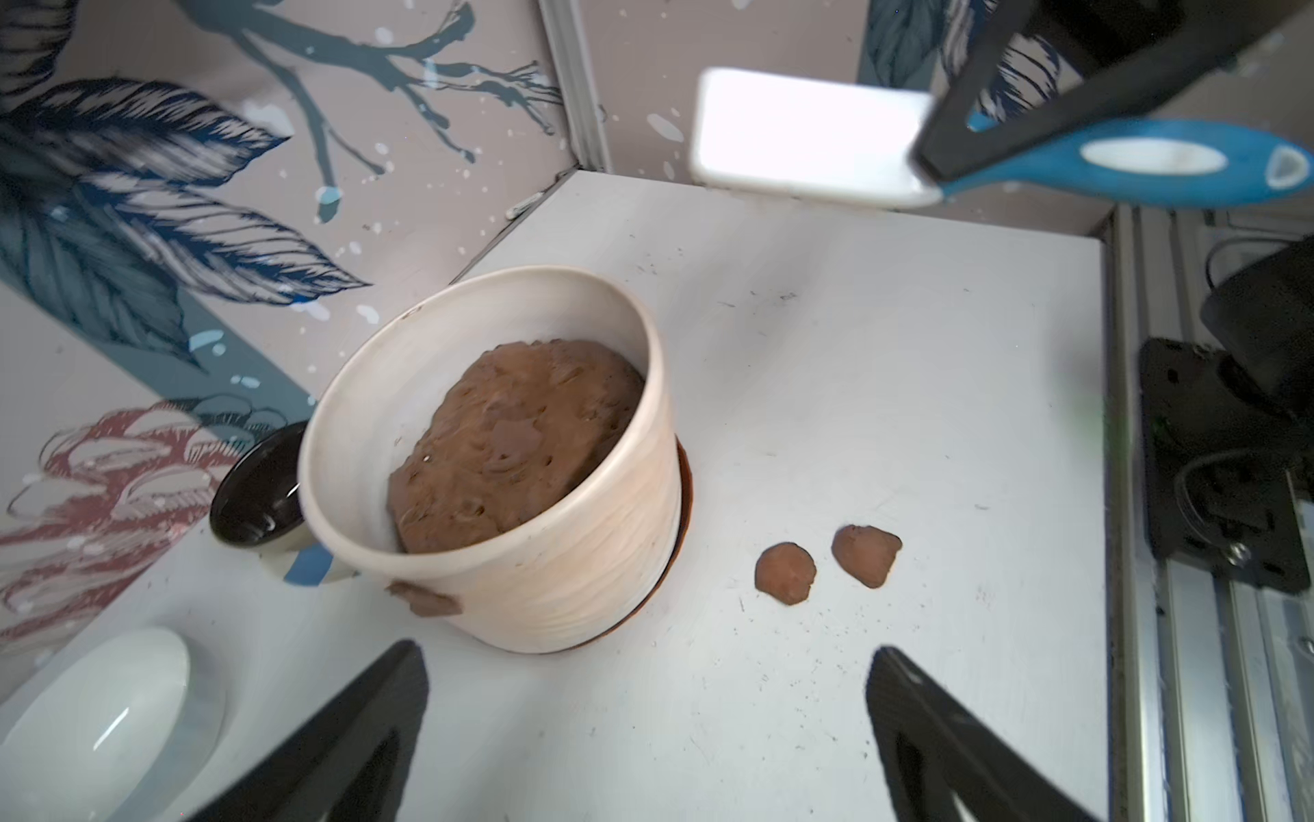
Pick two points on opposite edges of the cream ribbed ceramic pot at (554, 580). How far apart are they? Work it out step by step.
Real size ≈ 19.2 cm
Edge pixels: (432, 590), (608, 281)
Size in the image = sqrt((608 - 432)^2 + (590 - 281)^2) = 356 px
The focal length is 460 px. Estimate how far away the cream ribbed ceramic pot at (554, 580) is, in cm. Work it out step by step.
Depth = focal length * real size / size in the image = 460 * 19.2 / 356 = 24.8 cm
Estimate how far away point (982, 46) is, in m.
0.14
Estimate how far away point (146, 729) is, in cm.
32.4
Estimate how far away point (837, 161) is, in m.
0.16
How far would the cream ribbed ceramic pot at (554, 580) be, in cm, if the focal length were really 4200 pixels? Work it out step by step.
Depth = focal length * real size / size in the image = 4200 * 19.2 / 356 = 226.5 cm
